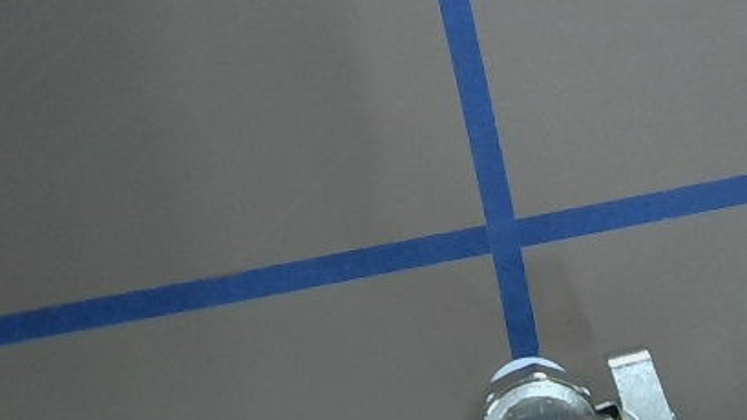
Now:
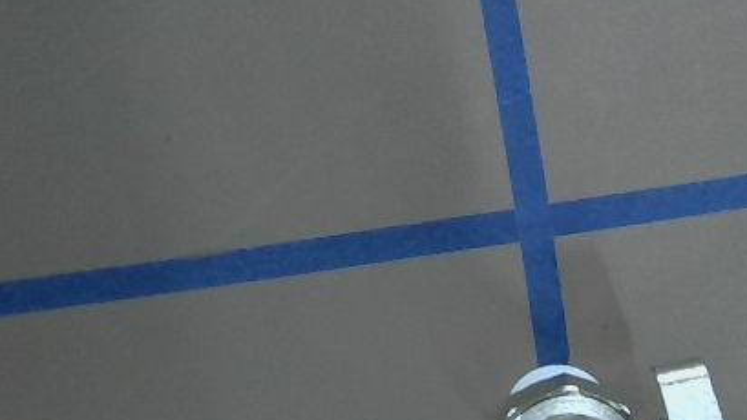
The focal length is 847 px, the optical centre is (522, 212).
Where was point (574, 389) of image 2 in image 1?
[542, 376]
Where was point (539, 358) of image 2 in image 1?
[513, 352]
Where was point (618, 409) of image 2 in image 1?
[579, 392]
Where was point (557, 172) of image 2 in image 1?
[521, 192]
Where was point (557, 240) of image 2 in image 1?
[524, 250]
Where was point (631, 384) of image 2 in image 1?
[591, 370]
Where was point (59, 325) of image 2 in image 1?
[98, 342]
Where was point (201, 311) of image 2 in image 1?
[221, 324]
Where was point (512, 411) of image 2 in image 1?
[490, 397]
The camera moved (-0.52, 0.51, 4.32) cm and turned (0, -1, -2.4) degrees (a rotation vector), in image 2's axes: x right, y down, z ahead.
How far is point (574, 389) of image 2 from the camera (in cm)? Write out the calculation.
In image 1: (542, 376)
Lens distortion: small
Corrected for the turn = (542, 376) rotated by (0, 1, 2.4) degrees = (550, 377)
Shift in x = 550 − 574 = -24 px
Pixels from centre = 550 − 522 = 28 px
Depth = (focal length × move right − pixels from centre × move ahead) / shift = (847 × (-0.52) − 28 × 4.32) / (-24) = (-440.44 − 120.96) / (-24) = -561.4 / (-24) = 23.4 cm
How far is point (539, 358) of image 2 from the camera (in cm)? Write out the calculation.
In image 1: (513, 352)
Lens distortion: small
Corrected for the turn = (513, 352) rotated by (0, 1, 2.4) degrees = (522, 352)
Shift in x = 522 − 539 = -17 px
Pixels from centre = 522 − 522 = 0 px
Depth = (focal length × move right − pixels from centre × move ahead) / shift = (847 × (-0.52) − 0 × 4.32) / (-17) = (-440.44 − 0) / (-17) = -440.44 / (-17) = 25.9 cm
